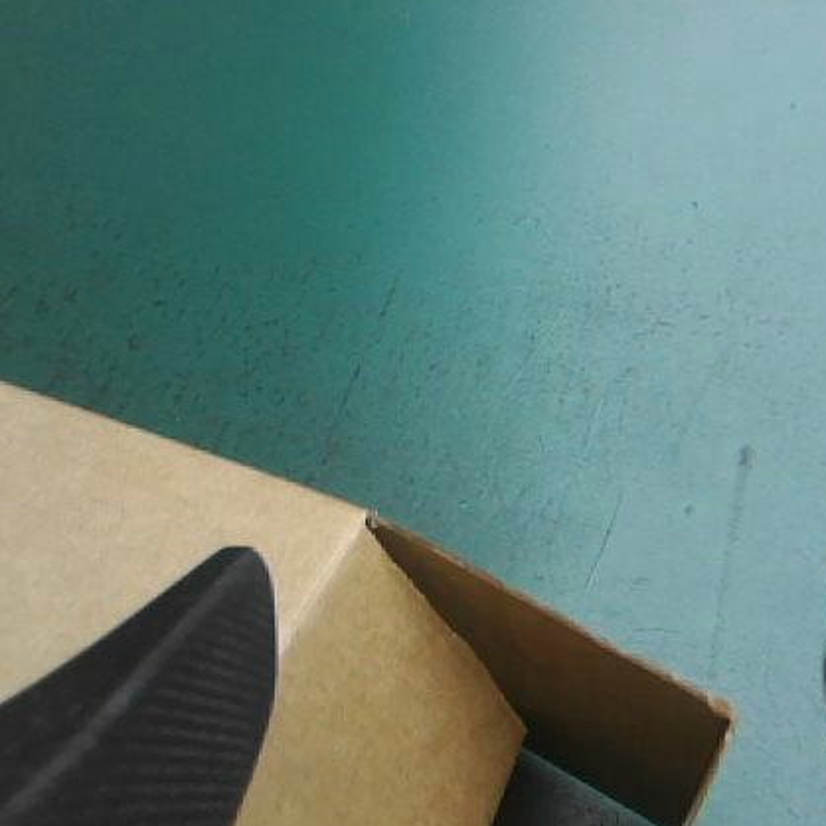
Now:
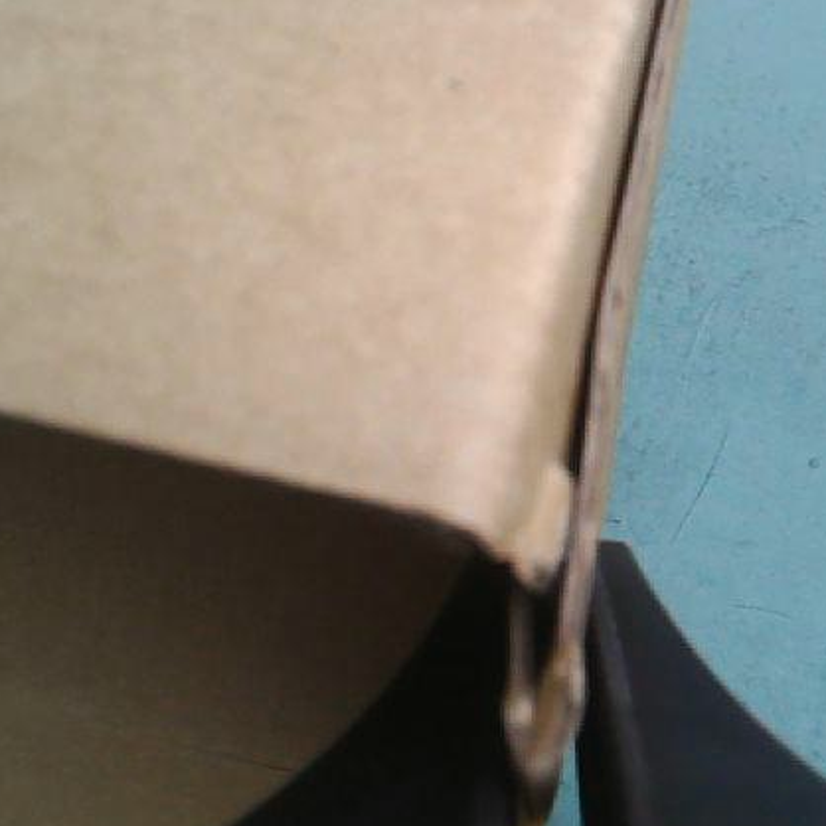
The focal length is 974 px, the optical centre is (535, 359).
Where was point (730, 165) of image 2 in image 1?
[606, 289]
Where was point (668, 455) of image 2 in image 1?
[576, 521]
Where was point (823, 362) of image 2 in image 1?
[691, 431]
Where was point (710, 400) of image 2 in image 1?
[605, 474]
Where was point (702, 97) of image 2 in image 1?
[580, 240]
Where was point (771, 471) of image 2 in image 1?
[657, 522]
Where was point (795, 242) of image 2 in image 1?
[662, 340]
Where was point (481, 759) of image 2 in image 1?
on the gripper
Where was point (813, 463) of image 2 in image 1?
[689, 511]
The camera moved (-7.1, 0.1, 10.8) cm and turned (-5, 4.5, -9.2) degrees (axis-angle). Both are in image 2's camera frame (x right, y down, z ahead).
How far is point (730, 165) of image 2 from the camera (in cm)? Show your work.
In image 1: (606, 289)
Lens distortion: small
Corrected for the turn = (606, 289) rotated by (5, -4.5, 9.2) degrees = (547, 210)
Parallax in x = 547 − 730 = -183 px
Pixels from centre = 547 − 535 = 12 px
Depth = (focal length × move right − pixels from centre × move ahead) ÷ parallax = (974 × (-7.1) − 12 × 10.8) ÷ (-183) = (-6915.4 − 129.6) ÷ (-183) = -7045 ÷ (-183) = 38.5 cm
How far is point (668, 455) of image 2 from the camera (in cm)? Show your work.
In image 1: (576, 521)
Lens distortion: small
Corrected for the turn = (576, 521) rotated by (5, -4.5, 9.2) degrees = (480, 433)
Parallax in x = 480 − 668 = -188 px
Pixels from centre = 480 − 535 = -55 px
Depth = (focal length × move right − pixels from centre × move ahead) ÷ parallax = (974 × (-7.1) − (-55) × 10.8) ÷ (-188) = (-6915.4 − (-594)) ÷ (-188) = -6321.4 ÷ (-188) = 33.6 cm
